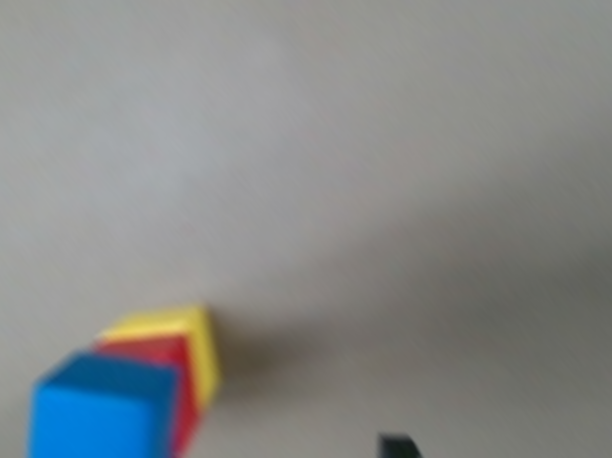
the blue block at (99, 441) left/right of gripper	left
